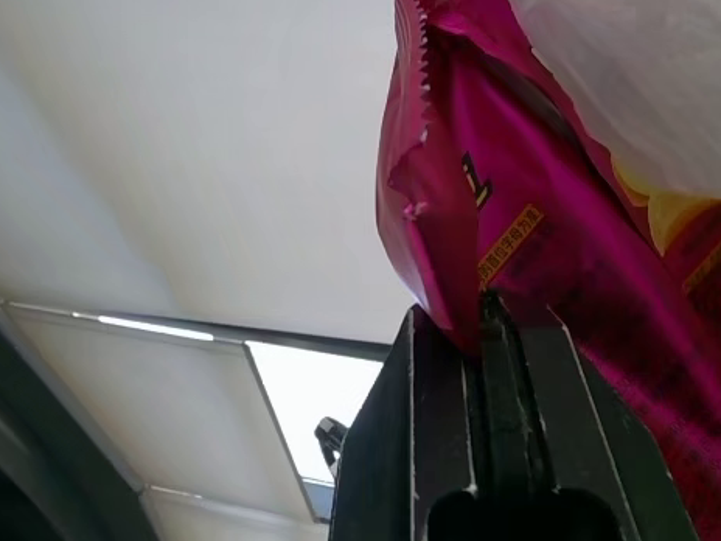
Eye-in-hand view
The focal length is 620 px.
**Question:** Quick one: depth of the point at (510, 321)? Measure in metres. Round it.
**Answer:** 0.08 m

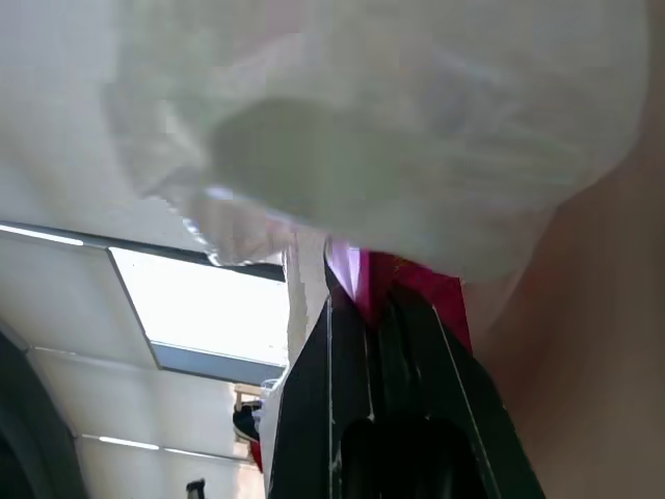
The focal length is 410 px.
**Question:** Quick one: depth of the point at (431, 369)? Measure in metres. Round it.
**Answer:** 0.06 m

